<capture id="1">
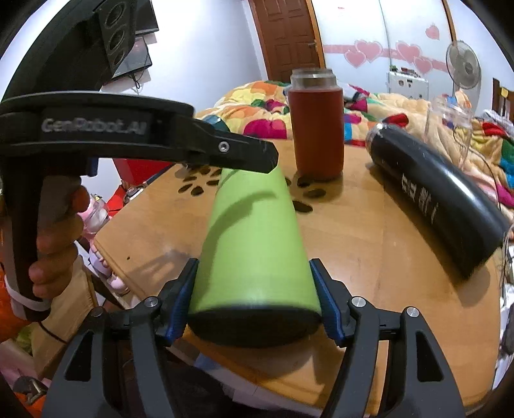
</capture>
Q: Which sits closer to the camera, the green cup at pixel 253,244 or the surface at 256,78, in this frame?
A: the green cup at pixel 253,244
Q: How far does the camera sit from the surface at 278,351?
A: 0.101 meters
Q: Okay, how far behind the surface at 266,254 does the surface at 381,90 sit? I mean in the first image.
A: 1.315 meters
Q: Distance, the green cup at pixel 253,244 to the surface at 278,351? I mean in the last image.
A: 0.073 meters
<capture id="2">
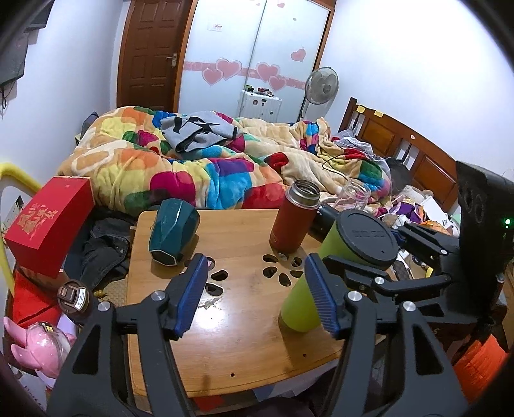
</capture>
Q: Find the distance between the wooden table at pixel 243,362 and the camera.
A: 0.189 meters
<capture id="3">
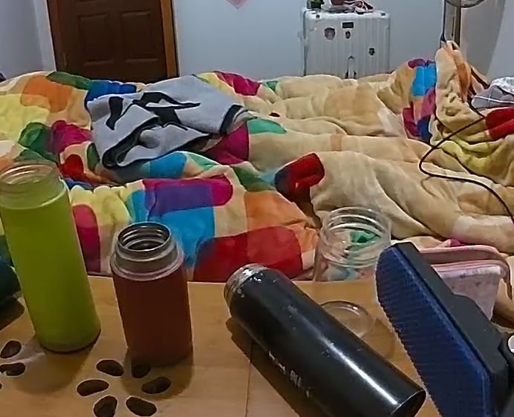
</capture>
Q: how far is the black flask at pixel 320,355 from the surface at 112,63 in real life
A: 2.873 meters
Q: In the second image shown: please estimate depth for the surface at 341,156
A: 0.898 meters
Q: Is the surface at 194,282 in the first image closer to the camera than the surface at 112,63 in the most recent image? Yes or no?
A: yes
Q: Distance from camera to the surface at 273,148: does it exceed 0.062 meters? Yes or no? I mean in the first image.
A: yes
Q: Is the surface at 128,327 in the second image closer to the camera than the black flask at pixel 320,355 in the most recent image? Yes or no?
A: yes
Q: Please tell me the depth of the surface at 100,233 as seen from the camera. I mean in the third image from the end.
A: 0.248 meters
